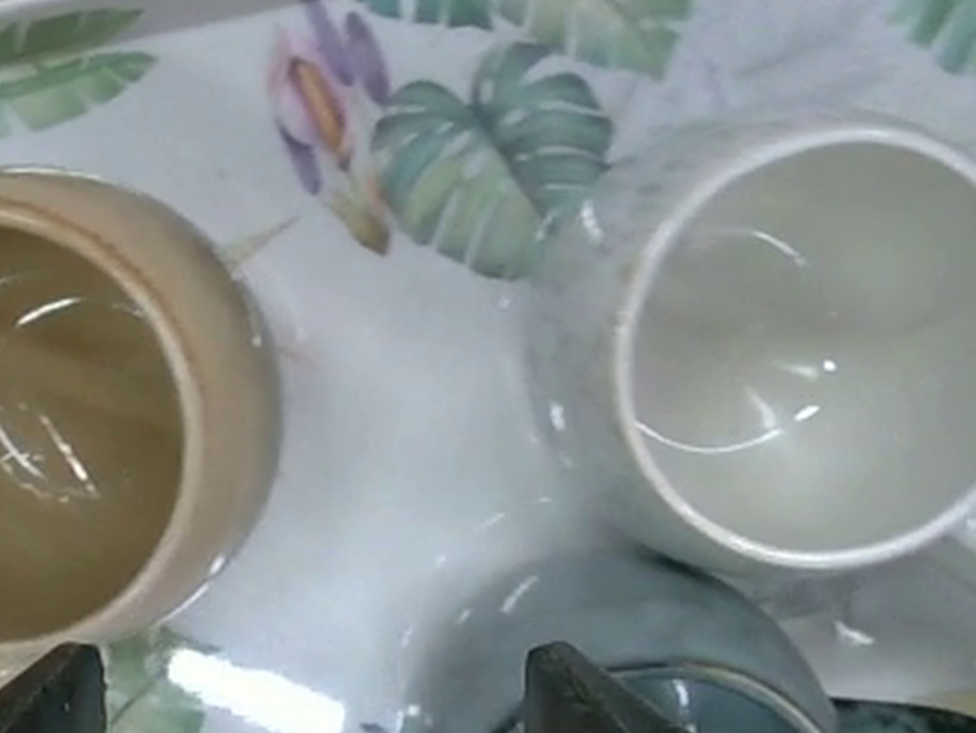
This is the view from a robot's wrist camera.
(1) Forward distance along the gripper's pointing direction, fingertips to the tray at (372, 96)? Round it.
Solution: I'd say 18 cm.
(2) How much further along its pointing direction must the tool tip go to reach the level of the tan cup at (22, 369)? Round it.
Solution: Roughly 14 cm.
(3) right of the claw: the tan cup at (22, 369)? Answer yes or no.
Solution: no
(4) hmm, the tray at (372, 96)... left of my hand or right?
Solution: It's right for the tray at (372, 96).
